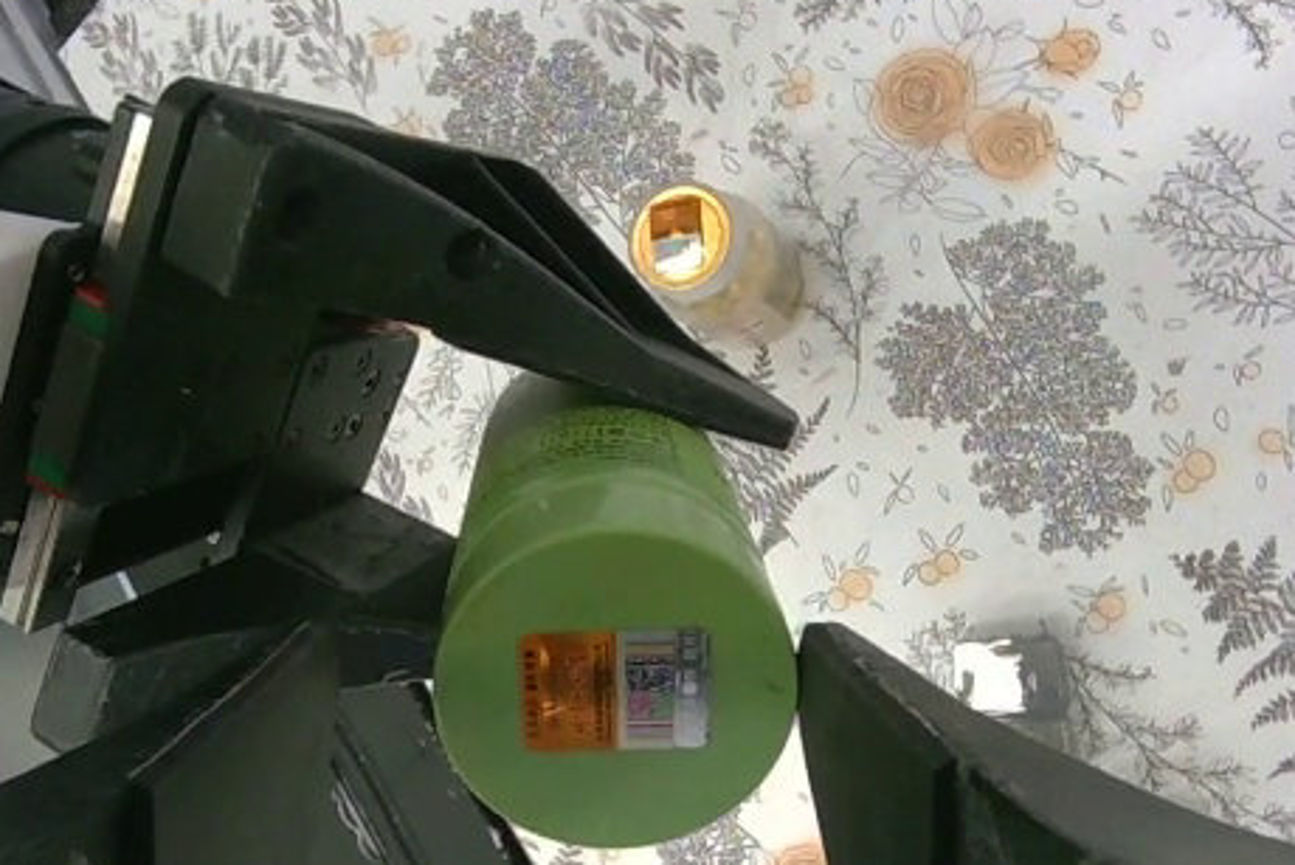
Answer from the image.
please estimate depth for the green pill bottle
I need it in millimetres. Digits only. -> 146
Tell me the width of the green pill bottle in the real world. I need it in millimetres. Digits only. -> 47
